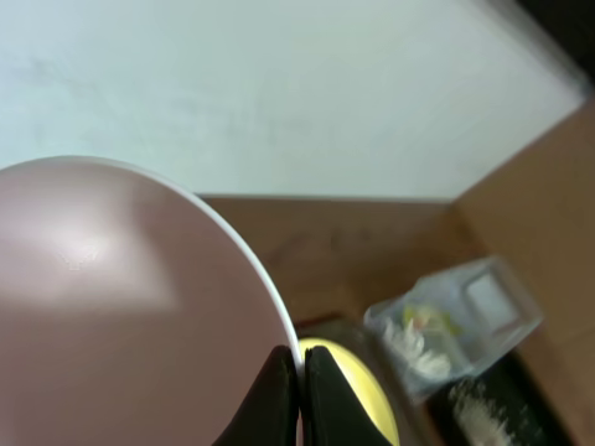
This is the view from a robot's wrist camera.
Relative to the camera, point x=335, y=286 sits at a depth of 0.583 metres.
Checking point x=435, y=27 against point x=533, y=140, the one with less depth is point x=435, y=27.
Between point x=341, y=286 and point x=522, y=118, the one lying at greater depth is point x=522, y=118.
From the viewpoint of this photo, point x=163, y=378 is 0.128 metres away.
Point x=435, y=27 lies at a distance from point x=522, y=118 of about 0.436 metres.
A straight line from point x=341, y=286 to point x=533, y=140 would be 0.643 metres long.
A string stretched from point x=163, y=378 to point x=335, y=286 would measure 0.467 metres.
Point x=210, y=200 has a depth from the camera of 0.536 metres.
